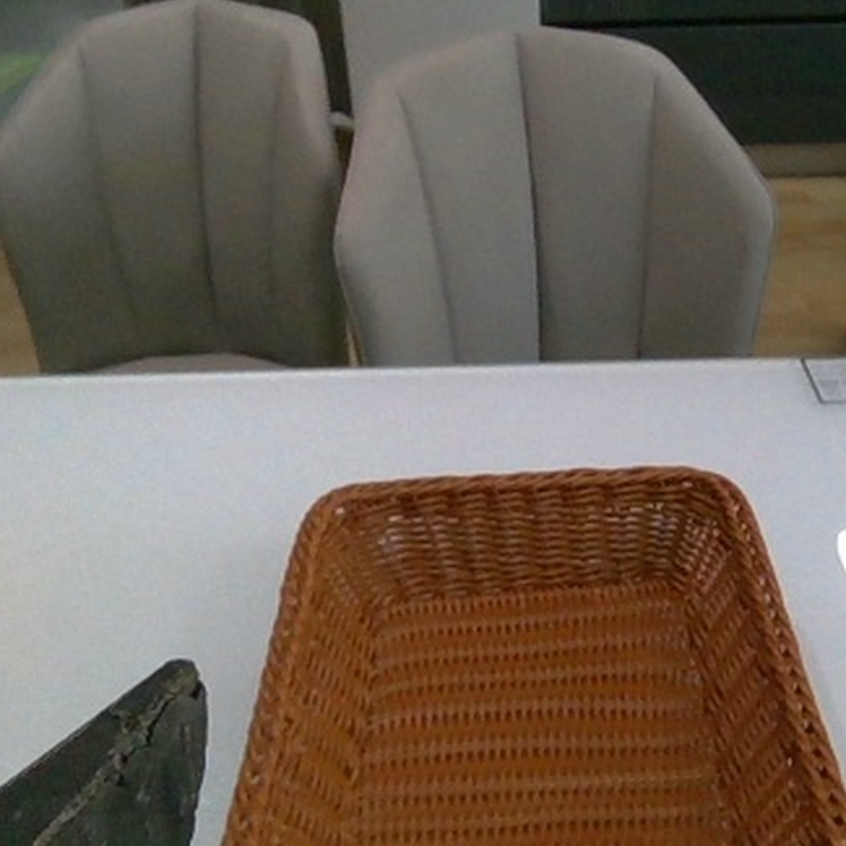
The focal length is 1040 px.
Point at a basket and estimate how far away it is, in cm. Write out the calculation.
Position in the image: (540, 829)
Edge pixels: (240, 771), (836, 771)
Apparent size = 836 − 240 = 596 px
True size ≈ 24.4 cm
Distance from the camera = focal length × true size / apparent size = 1040 × 24.4 / 596 = 42.6 cm
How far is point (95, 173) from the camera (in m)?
1.379
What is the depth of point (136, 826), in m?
0.084
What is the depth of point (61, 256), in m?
1.377
